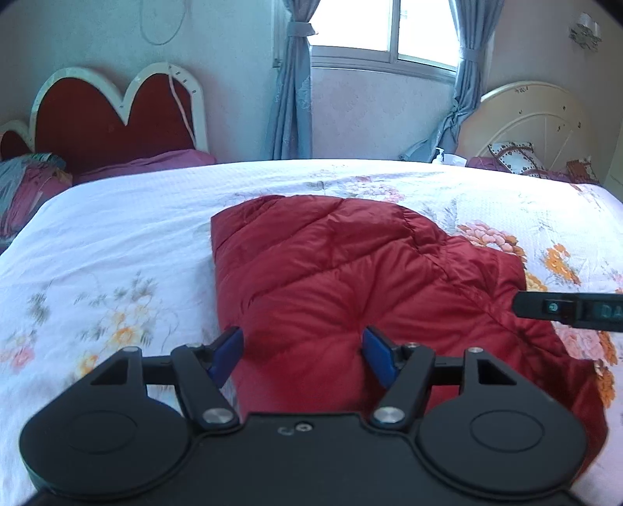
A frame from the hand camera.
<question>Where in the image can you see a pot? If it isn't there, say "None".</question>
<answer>None</answer>
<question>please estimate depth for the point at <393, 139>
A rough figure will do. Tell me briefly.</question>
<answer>The point at <393, 139> appears at a camera distance of 135 cm.</answer>
